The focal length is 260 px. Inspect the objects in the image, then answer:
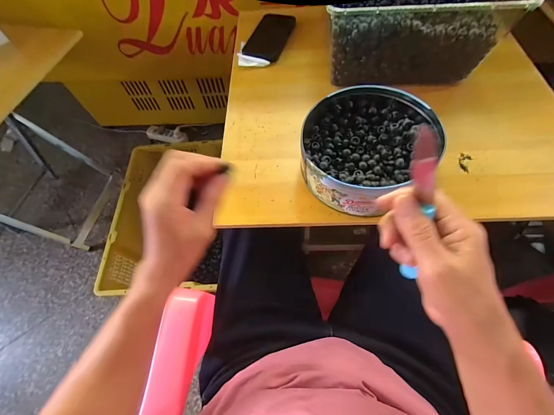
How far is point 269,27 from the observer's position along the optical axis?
60.2 cm

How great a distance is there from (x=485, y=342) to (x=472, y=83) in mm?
481

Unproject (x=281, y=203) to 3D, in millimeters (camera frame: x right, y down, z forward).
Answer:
(7, -7, 404)

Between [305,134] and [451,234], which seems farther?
[305,134]

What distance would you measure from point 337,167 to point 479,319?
264mm

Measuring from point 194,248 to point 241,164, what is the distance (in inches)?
8.26

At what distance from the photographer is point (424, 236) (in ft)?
0.691

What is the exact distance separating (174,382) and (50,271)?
0.874 m

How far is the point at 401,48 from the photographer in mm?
435

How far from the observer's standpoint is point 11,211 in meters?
0.972

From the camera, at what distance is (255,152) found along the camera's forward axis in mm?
453

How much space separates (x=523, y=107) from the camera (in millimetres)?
439

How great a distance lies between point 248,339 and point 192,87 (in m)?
0.956

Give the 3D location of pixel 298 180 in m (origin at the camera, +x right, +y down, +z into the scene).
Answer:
(0.034, -0.043, 0.419)

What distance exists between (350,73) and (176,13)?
1.848 ft

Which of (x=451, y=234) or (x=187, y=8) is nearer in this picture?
(x=451, y=234)

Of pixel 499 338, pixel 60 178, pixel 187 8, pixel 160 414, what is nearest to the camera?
pixel 499 338

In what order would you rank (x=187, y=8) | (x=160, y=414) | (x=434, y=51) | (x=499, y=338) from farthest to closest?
(x=187, y=8), (x=434, y=51), (x=160, y=414), (x=499, y=338)

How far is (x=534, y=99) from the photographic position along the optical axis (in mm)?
440

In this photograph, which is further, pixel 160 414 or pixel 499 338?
pixel 160 414

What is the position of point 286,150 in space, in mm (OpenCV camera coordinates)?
(16, -98, 450)

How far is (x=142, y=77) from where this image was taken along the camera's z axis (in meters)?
1.015

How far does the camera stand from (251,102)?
509mm
